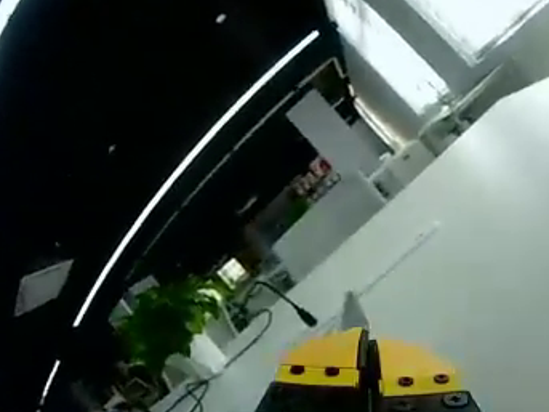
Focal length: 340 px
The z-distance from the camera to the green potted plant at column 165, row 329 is 86.3 cm.
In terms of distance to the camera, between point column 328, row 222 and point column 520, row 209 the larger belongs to point column 328, row 222.
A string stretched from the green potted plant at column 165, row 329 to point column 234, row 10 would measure 274.6 cm.
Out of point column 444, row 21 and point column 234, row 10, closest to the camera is point column 444, row 21.
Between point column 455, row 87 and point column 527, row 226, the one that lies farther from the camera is point column 455, row 87.
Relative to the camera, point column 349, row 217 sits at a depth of 113.7 cm.
